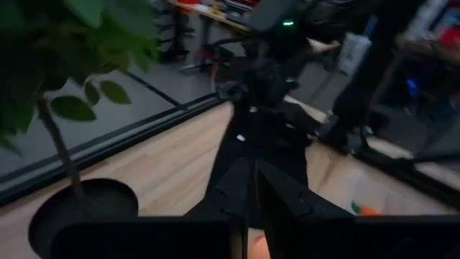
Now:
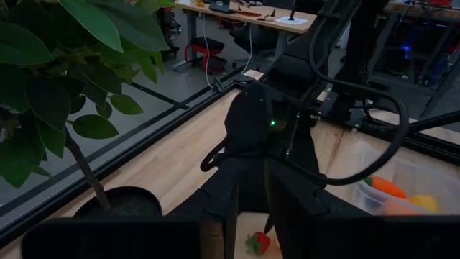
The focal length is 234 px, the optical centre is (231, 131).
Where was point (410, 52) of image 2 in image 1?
[416, 90]
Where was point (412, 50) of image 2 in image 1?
[418, 87]
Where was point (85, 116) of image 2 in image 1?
[67, 98]
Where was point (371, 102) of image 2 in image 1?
[370, 131]
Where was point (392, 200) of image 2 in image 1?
hidden
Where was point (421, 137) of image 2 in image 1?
[416, 172]
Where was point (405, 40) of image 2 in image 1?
[412, 77]
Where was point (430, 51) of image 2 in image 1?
[434, 90]
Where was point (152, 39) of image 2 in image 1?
[141, 24]
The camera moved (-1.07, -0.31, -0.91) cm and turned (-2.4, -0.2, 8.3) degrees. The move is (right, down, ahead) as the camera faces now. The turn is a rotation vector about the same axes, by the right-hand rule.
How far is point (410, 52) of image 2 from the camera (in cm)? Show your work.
Same point in image 1: (416, 90)
Lens distortion: small
With the camera's turn undone = (416, 90) rotated by (2.4, 0.2, -8.3) degrees = (411, 53)
Disparity in x = 411 - 410 = 1 px, too small to triangulate
Estimated depth ≈ 258.5 cm
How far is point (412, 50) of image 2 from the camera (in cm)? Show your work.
Same point in image 1: (418, 87)
Lens distortion: small
With the camera's turn undone = (418, 87) rotated by (2.4, 0.2, -8.3) degrees = (412, 50)
Disparity in x = 412 - 412 = 0 px, too small to triangulate
Estimated depth ≈ 258.3 cm
